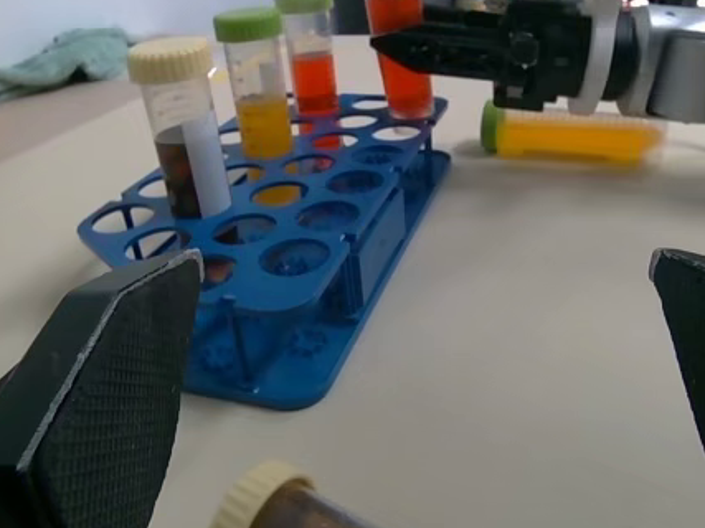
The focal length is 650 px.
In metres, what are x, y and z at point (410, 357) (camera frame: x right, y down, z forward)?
(0.023, 0.037, 0.266)

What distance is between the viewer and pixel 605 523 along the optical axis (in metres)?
0.193

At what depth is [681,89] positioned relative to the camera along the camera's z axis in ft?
1.104

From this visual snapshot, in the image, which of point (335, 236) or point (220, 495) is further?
point (335, 236)

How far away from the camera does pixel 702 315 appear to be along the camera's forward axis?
0.273ft

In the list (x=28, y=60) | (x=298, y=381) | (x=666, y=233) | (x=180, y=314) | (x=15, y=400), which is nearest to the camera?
(x=15, y=400)

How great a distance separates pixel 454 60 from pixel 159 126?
6.55 inches

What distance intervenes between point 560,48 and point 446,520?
24.3cm

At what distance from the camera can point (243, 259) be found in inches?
9.98

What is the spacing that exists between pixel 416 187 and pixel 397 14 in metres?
0.097

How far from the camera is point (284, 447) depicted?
0.760 feet

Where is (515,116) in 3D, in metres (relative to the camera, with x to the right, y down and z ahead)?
(0.109, -0.099, 0.424)

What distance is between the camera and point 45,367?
0.223ft

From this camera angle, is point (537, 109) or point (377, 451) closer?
point (377, 451)

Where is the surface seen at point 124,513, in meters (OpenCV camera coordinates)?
(-0.026, 0.028, 0.076)

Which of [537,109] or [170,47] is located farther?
[537,109]

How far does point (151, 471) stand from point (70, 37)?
0.786 metres

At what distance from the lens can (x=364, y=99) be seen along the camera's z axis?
428 millimetres

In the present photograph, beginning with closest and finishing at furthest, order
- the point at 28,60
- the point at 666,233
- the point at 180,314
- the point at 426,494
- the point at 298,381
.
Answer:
the point at 180,314 < the point at 426,494 < the point at 298,381 < the point at 666,233 < the point at 28,60

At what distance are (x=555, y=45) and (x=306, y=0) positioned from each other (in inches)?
5.63

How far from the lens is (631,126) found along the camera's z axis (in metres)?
0.400

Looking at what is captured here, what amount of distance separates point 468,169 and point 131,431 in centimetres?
36.3

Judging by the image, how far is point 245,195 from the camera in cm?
30.9
